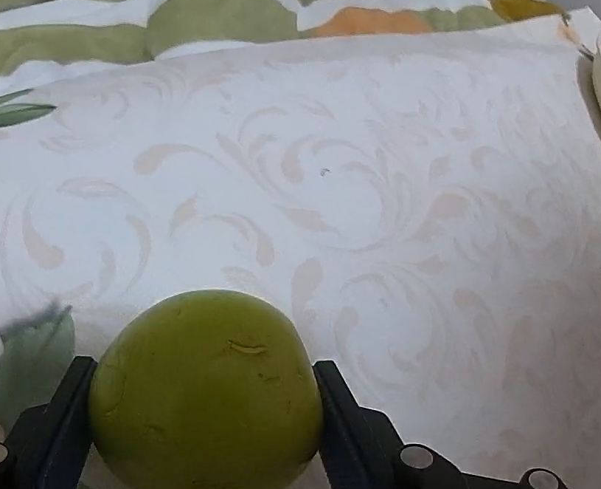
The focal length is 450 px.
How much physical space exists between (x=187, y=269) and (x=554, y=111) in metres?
0.260

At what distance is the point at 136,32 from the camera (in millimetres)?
392

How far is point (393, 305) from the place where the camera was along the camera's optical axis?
161 mm

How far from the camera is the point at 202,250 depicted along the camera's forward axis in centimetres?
14.5

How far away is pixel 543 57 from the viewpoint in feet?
0.967

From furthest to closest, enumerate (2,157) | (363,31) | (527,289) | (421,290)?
(363,31) → (527,289) → (421,290) → (2,157)

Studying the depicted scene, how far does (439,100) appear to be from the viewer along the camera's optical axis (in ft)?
0.713

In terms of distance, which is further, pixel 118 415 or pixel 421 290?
pixel 421 290

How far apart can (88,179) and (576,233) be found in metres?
0.240

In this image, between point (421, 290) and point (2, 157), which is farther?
point (421, 290)

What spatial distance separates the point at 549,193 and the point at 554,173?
0.019 metres

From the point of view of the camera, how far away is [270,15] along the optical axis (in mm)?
389

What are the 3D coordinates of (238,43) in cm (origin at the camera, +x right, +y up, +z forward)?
(-4.7, 17.1, 35.8)

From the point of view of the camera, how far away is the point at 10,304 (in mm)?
117

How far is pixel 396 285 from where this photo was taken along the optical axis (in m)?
0.165

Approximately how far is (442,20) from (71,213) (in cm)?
53.0

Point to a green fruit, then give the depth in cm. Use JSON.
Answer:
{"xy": [206, 399], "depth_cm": 8.3}

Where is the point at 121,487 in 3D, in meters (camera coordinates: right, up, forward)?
(-0.048, -0.070, 0.109)
